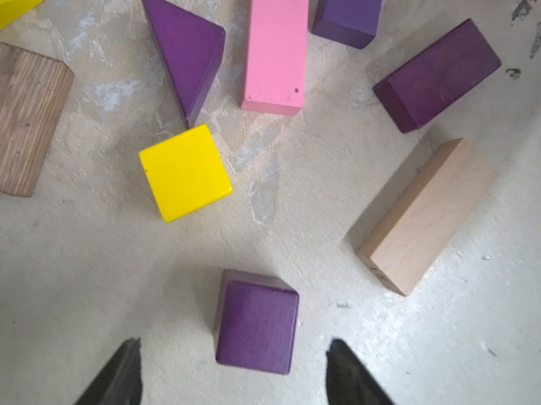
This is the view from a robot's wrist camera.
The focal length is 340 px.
Prompt: Which border of the frame, left or right, lies nearest the purple wedge?
Response: Left.

Prompt: Moving a pointer rightward across the image, is the smaller purple block at 347,3 reached after the purple wedge?
Response: Yes.

Prompt: Of the two ends of the x-interval covering the purple cube at 256,326 and the smaller purple block at 347,3, which, left or right, is set by the smaller purple block at 347,3?
Response: Right.

Prompt: After mirroring the image top-to-bottom, which would appear higher, the purple wedge or the purple cube at 256,326?
Response: The purple cube.

